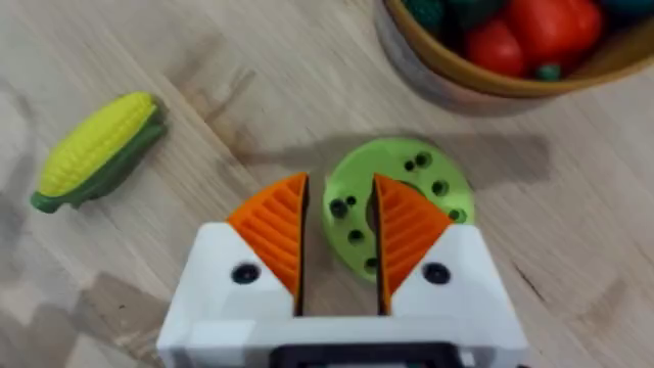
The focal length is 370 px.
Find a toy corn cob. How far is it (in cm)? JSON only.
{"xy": [94, 158], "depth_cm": 21.5}
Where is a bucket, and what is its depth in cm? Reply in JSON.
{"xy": [623, 56], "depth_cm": 15.0}
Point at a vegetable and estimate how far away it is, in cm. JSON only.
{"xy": [534, 40], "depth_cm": 17.4}
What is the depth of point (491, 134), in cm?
23.4
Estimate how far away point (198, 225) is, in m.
0.24
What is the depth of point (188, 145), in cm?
24.2
